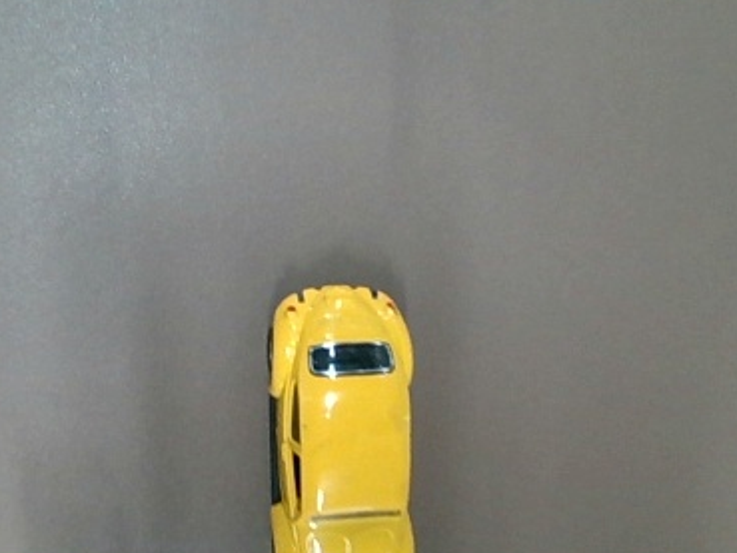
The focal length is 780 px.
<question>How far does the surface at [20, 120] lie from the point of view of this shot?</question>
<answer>I'd say 23.9cm.</answer>
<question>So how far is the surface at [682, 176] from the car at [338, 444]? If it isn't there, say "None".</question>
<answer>Looks like 15.9cm.</answer>
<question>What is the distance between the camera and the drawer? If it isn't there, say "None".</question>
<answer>None</answer>
